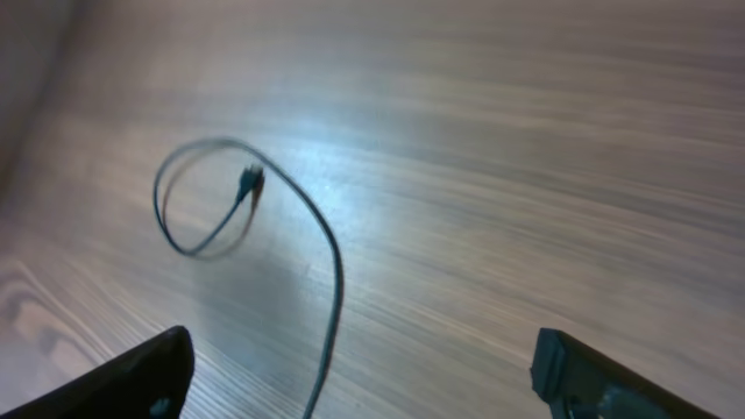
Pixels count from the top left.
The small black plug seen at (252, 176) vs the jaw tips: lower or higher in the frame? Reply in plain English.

In the frame, the small black plug seen at (252, 176) appears higher than the jaw tips.

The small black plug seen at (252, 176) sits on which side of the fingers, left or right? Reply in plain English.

Relative to my fingers, the small black plug seen at (252, 176) is on my left.

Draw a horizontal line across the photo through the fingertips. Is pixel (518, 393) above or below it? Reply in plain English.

Pixel (518, 393) appears below the fingertips in the photo.

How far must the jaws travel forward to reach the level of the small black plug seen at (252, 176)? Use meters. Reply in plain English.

In the pointing direction, the distance still to close between the jaws and the small black plug seen at (252, 176) is 0.373 m.

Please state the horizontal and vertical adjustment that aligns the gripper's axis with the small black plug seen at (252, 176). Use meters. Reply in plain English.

In gripper coordinates, pointing the fingers straight at the small black plug seen at (252, 176) calls for a shift of 0.148 m to the left and 0.088 m down.

